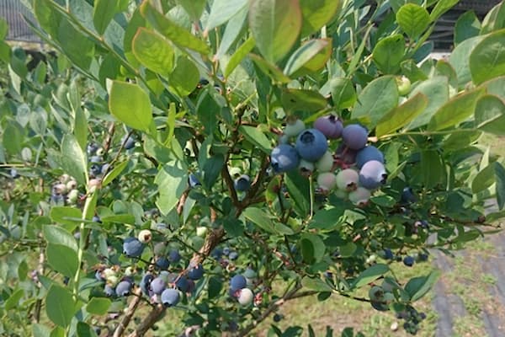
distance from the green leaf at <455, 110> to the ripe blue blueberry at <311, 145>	0.07 meters.
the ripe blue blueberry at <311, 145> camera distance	0.36 meters.
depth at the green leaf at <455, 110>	0.37 meters.
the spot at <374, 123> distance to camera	0.39 meters.
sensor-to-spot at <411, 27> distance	0.47 meters.
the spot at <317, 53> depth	0.32 meters.
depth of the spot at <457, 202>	0.50 meters.
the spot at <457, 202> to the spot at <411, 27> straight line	0.12 meters.
